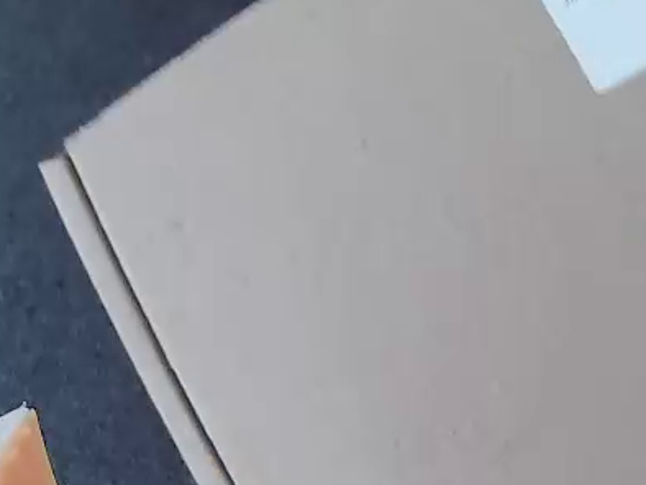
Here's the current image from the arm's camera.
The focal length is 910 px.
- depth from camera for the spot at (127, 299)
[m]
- Approx. 0.17 m
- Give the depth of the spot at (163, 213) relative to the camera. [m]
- Approx. 0.17 m
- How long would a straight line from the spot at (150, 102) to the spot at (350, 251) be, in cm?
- Approx. 5 cm
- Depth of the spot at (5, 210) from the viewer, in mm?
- Approx. 284 mm
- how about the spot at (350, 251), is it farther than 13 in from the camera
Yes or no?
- No
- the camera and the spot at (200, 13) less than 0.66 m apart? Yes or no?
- Yes
